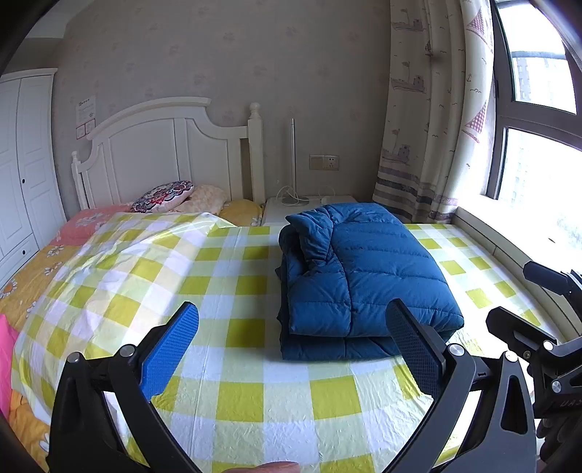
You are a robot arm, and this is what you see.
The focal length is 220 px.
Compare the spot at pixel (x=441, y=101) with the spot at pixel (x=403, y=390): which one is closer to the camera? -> The spot at pixel (x=403, y=390).
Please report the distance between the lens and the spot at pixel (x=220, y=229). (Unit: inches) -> About 24.6 inches.
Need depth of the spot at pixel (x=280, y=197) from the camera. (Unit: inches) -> About 51.7 inches.
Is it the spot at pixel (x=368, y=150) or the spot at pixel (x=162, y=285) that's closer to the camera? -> The spot at pixel (x=162, y=285).
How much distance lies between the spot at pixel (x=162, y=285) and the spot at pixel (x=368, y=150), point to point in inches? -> About 49.8 inches.
